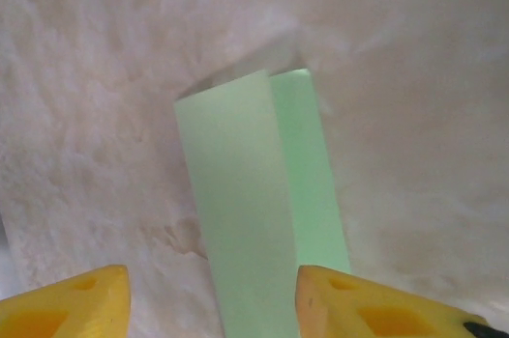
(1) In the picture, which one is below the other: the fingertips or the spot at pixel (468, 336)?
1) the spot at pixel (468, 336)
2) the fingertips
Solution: 1
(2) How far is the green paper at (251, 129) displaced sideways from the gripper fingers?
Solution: 2.0 cm right
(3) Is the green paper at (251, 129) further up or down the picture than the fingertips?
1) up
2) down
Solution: 1
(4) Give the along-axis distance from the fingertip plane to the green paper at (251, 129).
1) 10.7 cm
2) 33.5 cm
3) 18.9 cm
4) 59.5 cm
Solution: 1
